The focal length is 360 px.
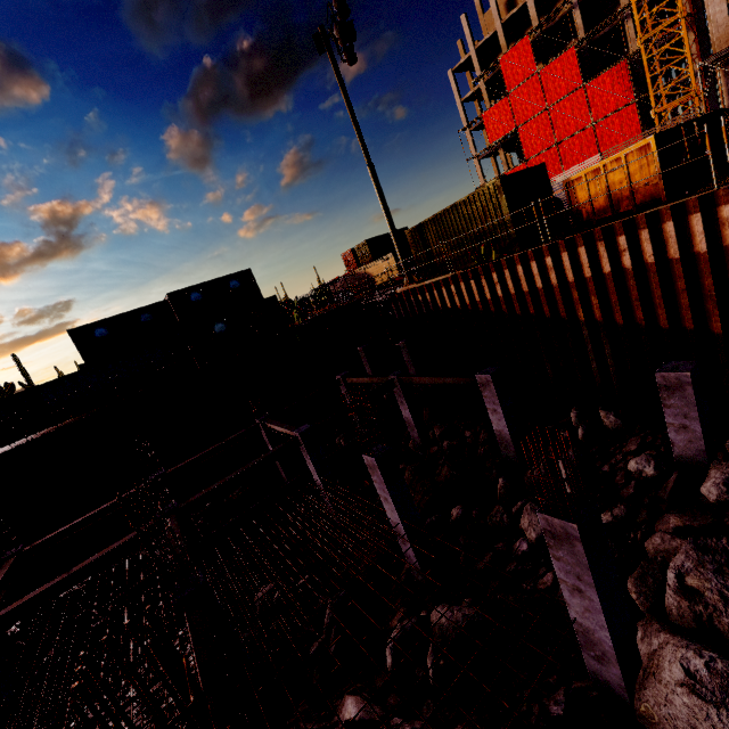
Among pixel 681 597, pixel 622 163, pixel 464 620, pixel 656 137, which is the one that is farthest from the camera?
pixel 622 163

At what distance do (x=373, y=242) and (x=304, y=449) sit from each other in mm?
29798

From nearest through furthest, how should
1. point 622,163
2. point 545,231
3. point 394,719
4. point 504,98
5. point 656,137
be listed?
point 394,719
point 656,137
point 622,163
point 545,231
point 504,98

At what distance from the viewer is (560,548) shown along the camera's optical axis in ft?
18.0

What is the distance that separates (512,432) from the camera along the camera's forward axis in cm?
1228

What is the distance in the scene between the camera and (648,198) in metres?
9.74

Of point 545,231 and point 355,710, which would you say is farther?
point 545,231

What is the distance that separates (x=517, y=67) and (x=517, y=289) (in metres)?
45.7

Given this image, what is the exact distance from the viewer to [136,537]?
10906mm

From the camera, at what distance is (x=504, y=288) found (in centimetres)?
1295

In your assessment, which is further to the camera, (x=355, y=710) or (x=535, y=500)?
(x=535, y=500)

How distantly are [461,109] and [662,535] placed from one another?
59.6 metres

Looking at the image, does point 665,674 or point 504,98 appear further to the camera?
point 504,98

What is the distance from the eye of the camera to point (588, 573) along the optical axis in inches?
207

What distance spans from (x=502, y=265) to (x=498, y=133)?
45351 millimetres

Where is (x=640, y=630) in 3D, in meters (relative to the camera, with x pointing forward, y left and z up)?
(6.68, -5.06, -4.87)

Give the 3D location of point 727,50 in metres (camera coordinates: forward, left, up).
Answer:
(15.36, -15.29, 13.22)

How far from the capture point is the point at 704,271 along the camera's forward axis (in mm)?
8594

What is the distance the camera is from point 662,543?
755cm

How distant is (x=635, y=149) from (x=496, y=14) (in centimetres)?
5054

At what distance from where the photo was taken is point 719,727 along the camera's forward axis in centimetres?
475

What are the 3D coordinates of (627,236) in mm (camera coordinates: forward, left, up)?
(9492, -6837, 3337)

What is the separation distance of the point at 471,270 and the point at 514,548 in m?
9.31
